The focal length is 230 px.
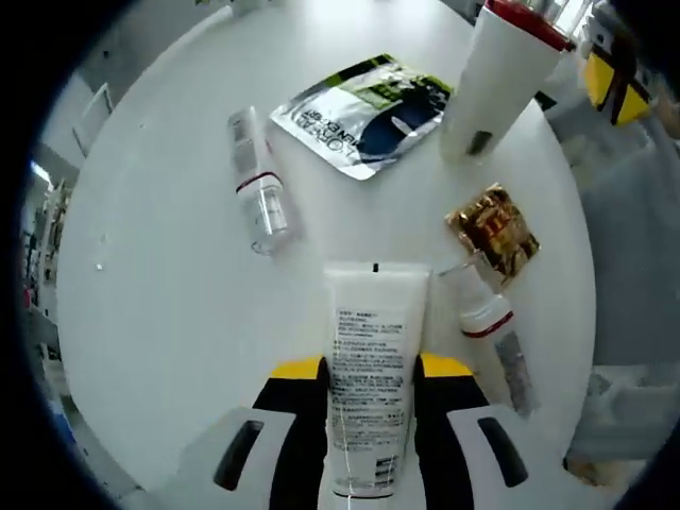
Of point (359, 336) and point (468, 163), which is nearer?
point (359, 336)

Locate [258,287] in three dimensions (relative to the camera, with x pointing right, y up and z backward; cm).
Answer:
(-6.8, -1.7, -13.6)

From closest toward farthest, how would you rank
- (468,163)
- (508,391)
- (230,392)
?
(508,391), (230,392), (468,163)

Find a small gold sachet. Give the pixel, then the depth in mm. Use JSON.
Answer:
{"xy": [492, 233], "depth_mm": 140}

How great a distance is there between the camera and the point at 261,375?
0.412 feet

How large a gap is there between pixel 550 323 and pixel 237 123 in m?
0.293

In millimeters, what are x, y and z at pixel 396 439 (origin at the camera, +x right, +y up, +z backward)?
(20, -102, -99)

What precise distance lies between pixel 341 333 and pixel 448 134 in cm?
14.6

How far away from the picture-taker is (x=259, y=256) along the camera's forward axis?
0.459 feet

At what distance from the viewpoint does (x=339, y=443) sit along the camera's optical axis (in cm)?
9.7

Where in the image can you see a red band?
[492,328]

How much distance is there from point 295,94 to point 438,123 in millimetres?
137

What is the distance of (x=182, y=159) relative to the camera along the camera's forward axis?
0.158m

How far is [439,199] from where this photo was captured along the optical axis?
147 millimetres

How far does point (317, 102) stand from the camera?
16.0cm

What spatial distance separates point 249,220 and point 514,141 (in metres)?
0.238

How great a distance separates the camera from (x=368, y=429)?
9.9 cm

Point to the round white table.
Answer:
(159, 308)

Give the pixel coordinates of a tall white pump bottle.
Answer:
(497, 72)

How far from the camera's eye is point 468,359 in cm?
12.7

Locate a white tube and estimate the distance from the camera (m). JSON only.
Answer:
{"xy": [373, 367], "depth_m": 0.105}

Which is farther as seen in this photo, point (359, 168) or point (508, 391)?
point (359, 168)

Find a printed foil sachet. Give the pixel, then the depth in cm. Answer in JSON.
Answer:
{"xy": [363, 112], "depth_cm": 15.6}
